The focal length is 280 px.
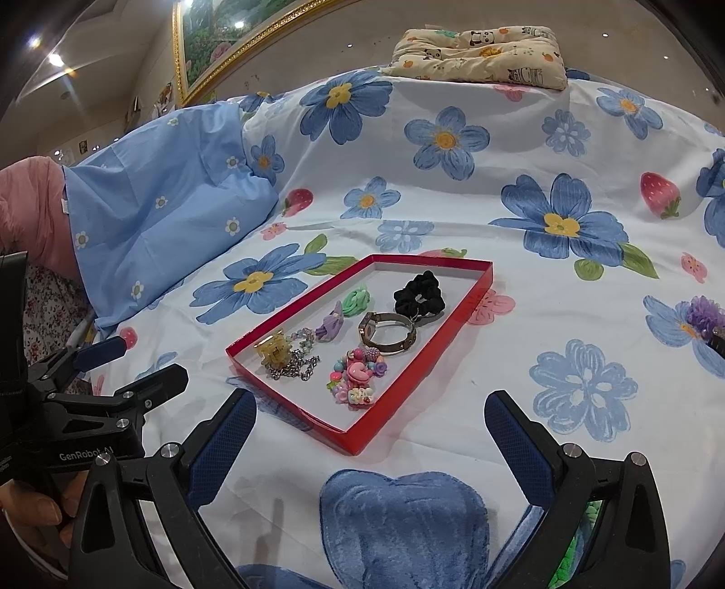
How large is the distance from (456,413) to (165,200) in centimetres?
95.2

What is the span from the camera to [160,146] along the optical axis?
1.954ft

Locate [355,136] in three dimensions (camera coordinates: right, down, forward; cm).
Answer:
(-3.0, -41.9, 57.7)

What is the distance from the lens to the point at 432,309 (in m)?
0.302

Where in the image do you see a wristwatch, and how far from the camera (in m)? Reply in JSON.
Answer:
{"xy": [388, 334], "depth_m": 0.303}

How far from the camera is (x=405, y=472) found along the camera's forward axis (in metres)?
0.157

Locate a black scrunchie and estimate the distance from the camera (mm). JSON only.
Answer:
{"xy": [418, 293], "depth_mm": 342}

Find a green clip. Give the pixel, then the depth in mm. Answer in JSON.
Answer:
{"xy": [356, 301], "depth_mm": 366}

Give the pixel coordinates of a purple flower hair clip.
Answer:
(707, 317)

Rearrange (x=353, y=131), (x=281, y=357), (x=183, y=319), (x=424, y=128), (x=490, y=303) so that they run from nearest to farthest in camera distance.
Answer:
(x=281, y=357), (x=490, y=303), (x=183, y=319), (x=424, y=128), (x=353, y=131)

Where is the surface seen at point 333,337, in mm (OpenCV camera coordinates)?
(-40, 31, 322)

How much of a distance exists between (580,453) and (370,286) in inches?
14.70

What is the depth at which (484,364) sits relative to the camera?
232 millimetres

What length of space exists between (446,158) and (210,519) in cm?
66.1

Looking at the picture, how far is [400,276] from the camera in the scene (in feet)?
1.391

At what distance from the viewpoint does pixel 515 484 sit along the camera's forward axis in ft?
0.419

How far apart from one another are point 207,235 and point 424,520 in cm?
75.9

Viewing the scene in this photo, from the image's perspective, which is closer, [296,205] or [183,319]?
[183,319]

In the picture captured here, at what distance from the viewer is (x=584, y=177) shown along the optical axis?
394 millimetres

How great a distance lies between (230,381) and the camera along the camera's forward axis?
273 millimetres

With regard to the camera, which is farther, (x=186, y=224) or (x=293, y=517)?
(x=186, y=224)

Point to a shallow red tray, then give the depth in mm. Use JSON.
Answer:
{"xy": [480, 282], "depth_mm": 302}

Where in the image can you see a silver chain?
(295, 368)
